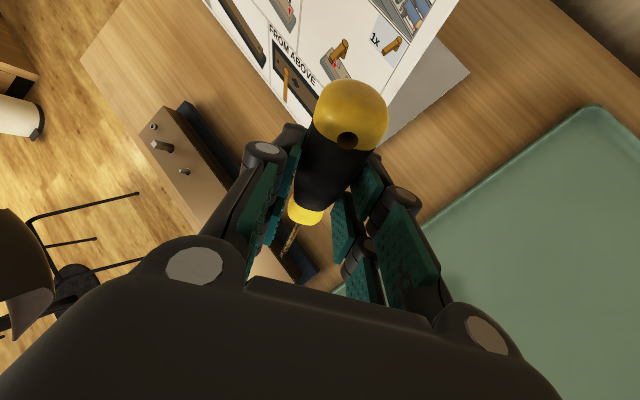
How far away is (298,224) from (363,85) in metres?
0.116

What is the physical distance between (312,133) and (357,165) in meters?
0.026

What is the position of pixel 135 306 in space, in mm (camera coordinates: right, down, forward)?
(-23, 13, 28)

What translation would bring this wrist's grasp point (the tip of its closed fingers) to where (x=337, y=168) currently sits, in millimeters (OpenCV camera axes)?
(8, -9, -20)

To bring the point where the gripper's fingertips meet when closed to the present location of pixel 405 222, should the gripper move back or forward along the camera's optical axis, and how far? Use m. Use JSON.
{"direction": "back", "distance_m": 0.052}

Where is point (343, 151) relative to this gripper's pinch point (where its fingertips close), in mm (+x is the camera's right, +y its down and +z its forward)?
(10, -15, -29)

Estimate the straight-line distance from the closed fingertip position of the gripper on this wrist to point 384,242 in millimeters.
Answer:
54

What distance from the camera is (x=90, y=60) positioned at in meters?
0.413

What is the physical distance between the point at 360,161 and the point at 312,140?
0.024 meters

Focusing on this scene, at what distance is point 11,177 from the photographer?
1703mm

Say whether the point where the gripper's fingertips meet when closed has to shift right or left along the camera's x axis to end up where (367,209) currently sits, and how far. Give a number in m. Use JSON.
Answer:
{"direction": "right", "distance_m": 0.021}

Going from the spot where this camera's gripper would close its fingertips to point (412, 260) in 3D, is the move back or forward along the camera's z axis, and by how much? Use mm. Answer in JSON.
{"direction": "back", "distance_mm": 64}

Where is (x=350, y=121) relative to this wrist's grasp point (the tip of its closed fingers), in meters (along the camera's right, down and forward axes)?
(0.012, -0.024, -0.040)

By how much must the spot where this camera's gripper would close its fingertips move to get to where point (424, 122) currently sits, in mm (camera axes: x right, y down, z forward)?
(128, -89, 153)

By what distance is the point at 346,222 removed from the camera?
0.394 ft

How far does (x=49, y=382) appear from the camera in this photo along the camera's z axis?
0.83 inches

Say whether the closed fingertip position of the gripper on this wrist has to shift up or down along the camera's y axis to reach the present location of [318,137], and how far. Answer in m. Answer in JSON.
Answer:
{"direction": "up", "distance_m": 0.021}

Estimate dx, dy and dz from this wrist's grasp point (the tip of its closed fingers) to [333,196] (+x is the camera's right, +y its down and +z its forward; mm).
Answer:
(8, 4, 1)

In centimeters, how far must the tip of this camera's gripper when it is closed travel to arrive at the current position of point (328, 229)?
19.0

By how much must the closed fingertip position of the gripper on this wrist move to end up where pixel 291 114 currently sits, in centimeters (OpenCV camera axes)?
(-3.9, -11.1, 18.6)
